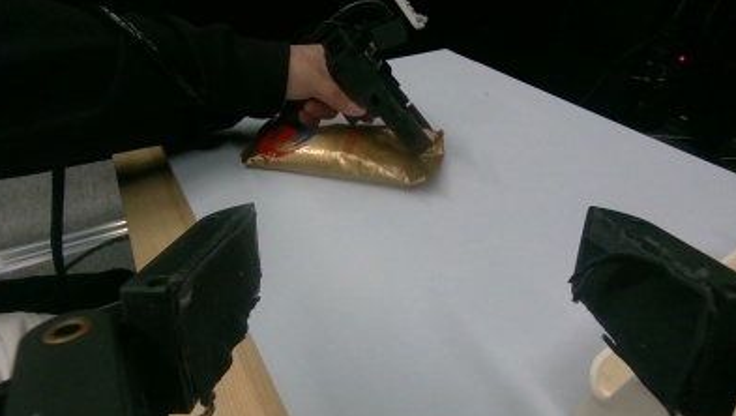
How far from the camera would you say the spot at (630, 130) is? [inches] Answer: 19.5 inches.
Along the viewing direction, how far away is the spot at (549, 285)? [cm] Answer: 29.4 centimetres.
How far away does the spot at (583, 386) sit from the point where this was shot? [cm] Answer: 23.3 centimetres.
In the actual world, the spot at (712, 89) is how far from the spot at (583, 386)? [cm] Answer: 202.4 centimetres.
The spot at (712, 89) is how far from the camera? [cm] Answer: 165.5 centimetres.
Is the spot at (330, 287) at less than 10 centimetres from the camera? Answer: No.
